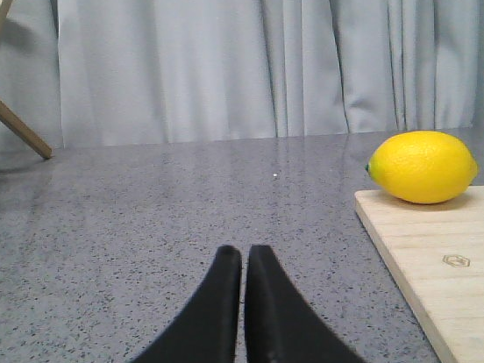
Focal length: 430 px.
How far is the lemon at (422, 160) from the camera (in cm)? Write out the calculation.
Physical size ~ 6.3 cm
Opposite edges: (422, 131), (422, 202)
Size in the image = 202 - 131 = 71 px
Distance = focal length * physical size / size in the image = 430 * 6.3 / 71 = 38.2 cm
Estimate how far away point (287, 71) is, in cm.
72.3
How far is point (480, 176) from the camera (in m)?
0.507
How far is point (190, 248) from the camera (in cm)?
37.9
